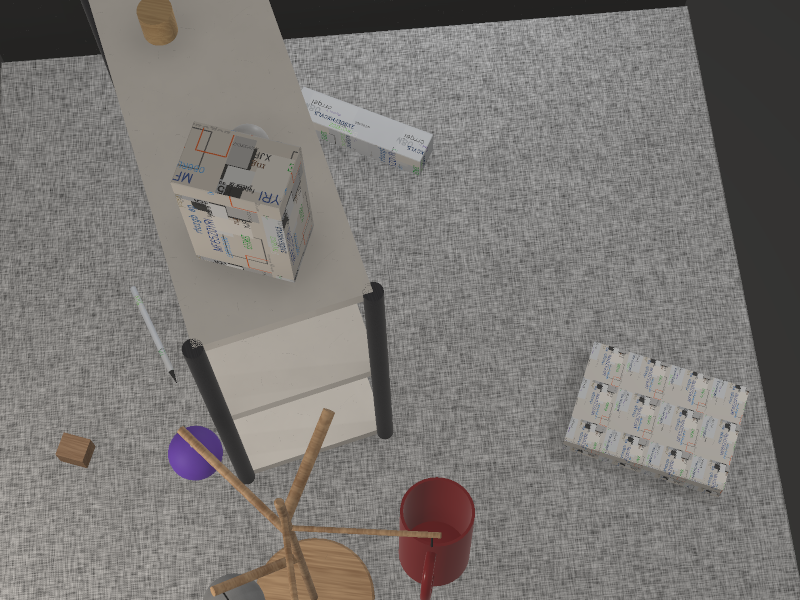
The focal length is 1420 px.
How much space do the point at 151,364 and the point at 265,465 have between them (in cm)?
20.4

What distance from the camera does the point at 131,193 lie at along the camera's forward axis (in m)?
1.882

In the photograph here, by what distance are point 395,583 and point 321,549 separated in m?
0.096

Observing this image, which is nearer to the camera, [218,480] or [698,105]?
[218,480]

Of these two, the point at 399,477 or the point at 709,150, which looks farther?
the point at 709,150

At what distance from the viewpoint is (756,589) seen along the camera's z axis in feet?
5.470

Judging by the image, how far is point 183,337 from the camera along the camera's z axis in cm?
180.2

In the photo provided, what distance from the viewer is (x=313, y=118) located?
1875mm

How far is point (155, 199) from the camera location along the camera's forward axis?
1386 mm

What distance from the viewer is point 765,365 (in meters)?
2.465

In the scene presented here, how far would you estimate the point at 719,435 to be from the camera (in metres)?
1.707

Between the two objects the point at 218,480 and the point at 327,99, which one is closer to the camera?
the point at 218,480

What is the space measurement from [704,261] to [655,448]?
0.904 ft

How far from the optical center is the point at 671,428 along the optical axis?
171.1 cm

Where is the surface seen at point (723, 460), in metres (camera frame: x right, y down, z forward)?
(0.386, 0.191, 1.694)

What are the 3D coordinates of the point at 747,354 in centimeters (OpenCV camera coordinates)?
(43.6, 6.8, 178.1)

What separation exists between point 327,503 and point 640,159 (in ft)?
2.032
